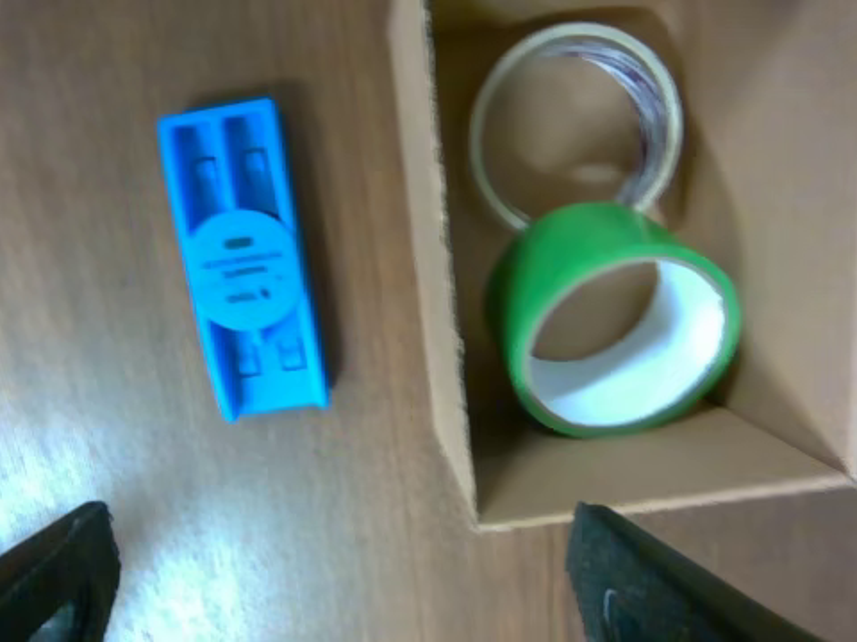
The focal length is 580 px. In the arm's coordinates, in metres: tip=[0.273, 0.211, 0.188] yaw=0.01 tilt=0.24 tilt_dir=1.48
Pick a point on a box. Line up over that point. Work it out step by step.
Box: at (791, 202)
Going straight down, the gripper lands at: (340, 314)
Error right in the image ≈ 0.166 m
Error up in the image ≈ 0.055 m
Image right, in the arm's axes = (cos(yaw), sin(yaw)) = (cos(0.01), sin(0.01)) = (1.000, 0.010)
Image up, in the arm's axes = (-sin(yaw), cos(yaw)) = (-0.010, 1.000)
Move = error right * image right + error up * image up = 0.166 * (1.000, 0.010) + 0.055 * (-0.010, 1.000) = (0.165, 0.057) m
New position = tip + move = (0.273, 0.211) + (0.165, 0.057) = (0.438, 0.268) m
Length of the move = sqrt(0.165^2 + 0.057^2) = 0.175 m
Lined up to begin with (within 0.02 m)? 0.175 >= 0.02, so no
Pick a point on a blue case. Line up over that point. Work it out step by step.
Blue case: at (220, 141)
Going straight down, the gripper lands at: (340, 314)
Error right in the image ≈ -0.054 m
Error up in the image ≈ 0.083 m
Image right, in the arm's axes = (cos(yaw), sin(yaw)) = (cos(0.01), sin(0.01)) = (1.000, 0.010)
Image up, in the arm's axes = (-sin(yaw), cos(yaw)) = (-0.010, 1.000)
Move = error right * image right + error up * image up = -0.054 * (1.000, 0.010) + 0.083 * (-0.010, 1.000) = (-0.055, 0.082) m
New position = tip + move = (0.273, 0.211) + (-0.055, 0.082) = (0.218, 0.293) m
Length of the move = sqrt((-0.055)^2 + 0.082^2) = 0.099 m
Lined up to begin with (within 0.02 m)? 0.099 >= 0.02, so no
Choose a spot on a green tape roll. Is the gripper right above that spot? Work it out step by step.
Green tape roll: at (613, 393)
Going straight down, the gripper lands at: (340, 314)
Error right in the image ≈ 0.125 m
Error up in the image ≈ -0.030 m
Image right, in the arm's axes = (cos(yaw), sin(yaw)) = (cos(0.01), sin(0.01)) = (1.000, 0.010)
Image up, in the arm's axes = (-sin(yaw), cos(yaw)) = (-0.010, 1.000)
Move = error right * image right + error up * image up = 0.125 * (1.000, 0.010) + (-0.030) * (-0.010, 1.000) = (0.125, -0.029) m
New position = tip + move = (0.273, 0.211) + (0.125, -0.029) = (0.398, 0.182) m
Length of the move = sqrt(0.125^2 + (-0.029)^2) = 0.128 m
Lined up (within 0.02 m)? 0.128 >= 0.02, so no
